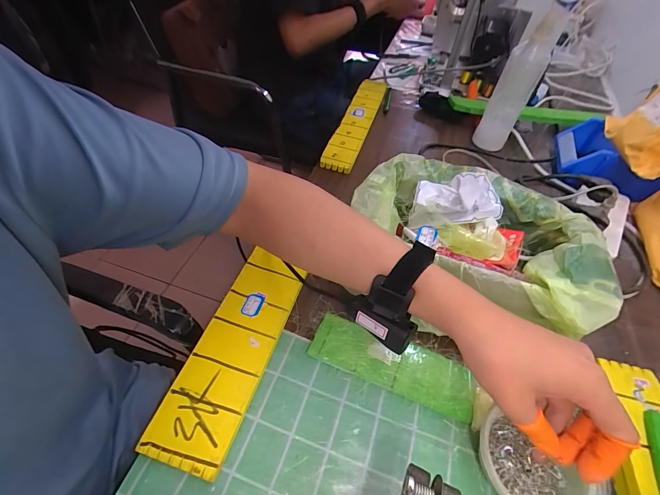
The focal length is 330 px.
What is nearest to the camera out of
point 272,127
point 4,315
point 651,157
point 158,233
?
point 4,315

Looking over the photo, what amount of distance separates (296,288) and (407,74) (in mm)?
677

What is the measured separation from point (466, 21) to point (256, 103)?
0.579 m

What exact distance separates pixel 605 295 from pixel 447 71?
0.580m

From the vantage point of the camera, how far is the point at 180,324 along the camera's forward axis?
0.438 meters

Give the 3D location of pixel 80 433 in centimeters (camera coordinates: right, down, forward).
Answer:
(-23.3, 17.4, 30.4)

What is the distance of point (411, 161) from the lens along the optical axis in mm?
430

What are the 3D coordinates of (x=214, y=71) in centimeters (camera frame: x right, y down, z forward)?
(-32.5, -49.6, 91.6)

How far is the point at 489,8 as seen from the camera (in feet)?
2.390

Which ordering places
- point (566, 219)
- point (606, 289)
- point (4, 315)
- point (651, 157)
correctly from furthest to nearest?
point (651, 157)
point (566, 219)
point (606, 289)
point (4, 315)

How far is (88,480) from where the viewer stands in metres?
0.315

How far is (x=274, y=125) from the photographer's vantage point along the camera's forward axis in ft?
3.291

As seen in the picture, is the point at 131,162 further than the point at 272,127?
No

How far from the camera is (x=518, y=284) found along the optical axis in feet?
1.065

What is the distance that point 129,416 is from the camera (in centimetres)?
38.7

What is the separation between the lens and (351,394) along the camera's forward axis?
0.345 metres

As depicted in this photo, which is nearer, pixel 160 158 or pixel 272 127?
pixel 160 158

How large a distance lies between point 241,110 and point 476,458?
1.027m

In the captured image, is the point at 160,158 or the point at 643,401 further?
the point at 643,401

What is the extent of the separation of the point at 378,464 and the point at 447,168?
1.152ft

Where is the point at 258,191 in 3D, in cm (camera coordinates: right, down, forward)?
(-6.5, -5.1, 29.4)

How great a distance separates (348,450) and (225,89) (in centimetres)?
97.8

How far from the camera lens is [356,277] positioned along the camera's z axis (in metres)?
0.289
